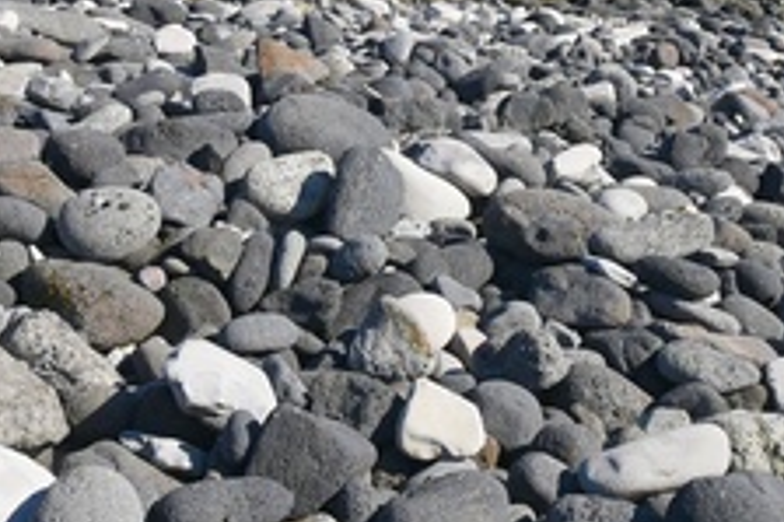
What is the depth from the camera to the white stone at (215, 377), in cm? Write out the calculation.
Edges: (167, 361), (271, 413)
Physical size across the line of sight ≈ 33.1 cm
Size in the image = √((271 − 167)² + (413 − 361)²) = 116 px
Focal length ≈ 1450 px
Distance from the camera = focal length × physical size ÷ size in the image = 1450 × 33.1 ÷ 116 = 413.8 cm
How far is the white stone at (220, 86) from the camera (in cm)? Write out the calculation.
Edges: (192, 80), (252, 94)
Physical size across the line of sight ≈ 28.7 cm
Size in the image = √((252 − 192)² + (94 − 80)²) = 62 px
Distance from the camera = focal length × physical size ÷ size in the image = 1450 × 28.7 ÷ 62 = 671.2 cm
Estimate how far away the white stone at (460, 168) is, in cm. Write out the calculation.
Edges: (417, 142), (495, 190)
Physical size across the line of sight ≈ 36.4 cm
Size in the image = √((495 − 417)² + (190 − 142)²) = 92 px
Distance from the camera = focal length × physical size ÷ size in the image = 1450 × 36.4 ÷ 92 = 573.7 cm
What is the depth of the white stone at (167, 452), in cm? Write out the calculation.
Edges: (118, 439), (204, 464)
Physical size across the line of sight ≈ 24.5 cm
Size in the image = √((204 − 118)² + (464 − 439)²) = 90 px
Distance from the camera = focal length × physical size ÷ size in the image = 1450 × 24.5 ÷ 90 = 394.7 cm
